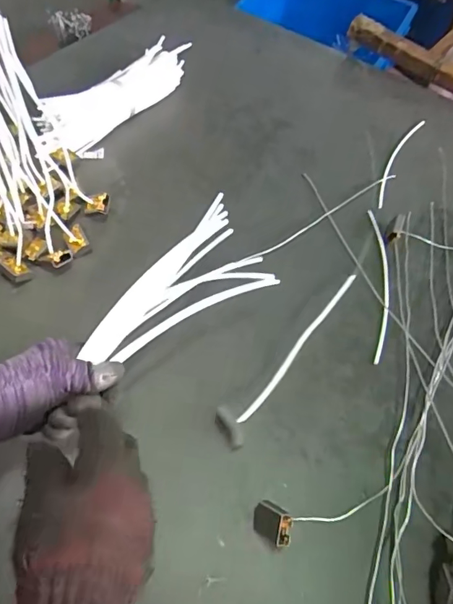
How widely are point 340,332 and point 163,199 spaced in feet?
0.989

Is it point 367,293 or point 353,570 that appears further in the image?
point 367,293

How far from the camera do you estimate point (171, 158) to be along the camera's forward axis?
69.5cm

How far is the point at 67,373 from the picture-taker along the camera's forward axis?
37.8 cm

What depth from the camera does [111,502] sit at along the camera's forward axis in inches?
10.85

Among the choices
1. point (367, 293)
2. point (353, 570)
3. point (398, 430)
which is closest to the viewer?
point (353, 570)

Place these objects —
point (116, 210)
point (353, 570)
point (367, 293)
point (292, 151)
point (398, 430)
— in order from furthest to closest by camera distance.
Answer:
point (292, 151) → point (116, 210) → point (367, 293) → point (398, 430) → point (353, 570)

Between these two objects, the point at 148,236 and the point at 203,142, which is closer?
the point at 148,236

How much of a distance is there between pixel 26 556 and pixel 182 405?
24.0 cm

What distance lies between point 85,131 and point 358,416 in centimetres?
60.9

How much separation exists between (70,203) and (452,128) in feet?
2.063

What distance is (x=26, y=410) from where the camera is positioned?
367 mm

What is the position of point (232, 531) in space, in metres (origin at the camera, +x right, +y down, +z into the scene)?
(0.005, 0.209, 0.431)

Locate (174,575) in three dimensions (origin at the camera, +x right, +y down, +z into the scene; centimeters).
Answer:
(-4.5, 23.8, 41.1)

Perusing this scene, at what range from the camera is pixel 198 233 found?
46.0 cm

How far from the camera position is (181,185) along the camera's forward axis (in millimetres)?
665

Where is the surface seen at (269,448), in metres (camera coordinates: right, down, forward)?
(0.043, 0.145, 0.470)

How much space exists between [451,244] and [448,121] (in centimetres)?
30.0

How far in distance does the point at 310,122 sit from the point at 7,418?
2.059 ft

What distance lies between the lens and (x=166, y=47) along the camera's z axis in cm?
78.6

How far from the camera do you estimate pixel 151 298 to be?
1.490ft

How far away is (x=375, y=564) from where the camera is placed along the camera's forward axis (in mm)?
415
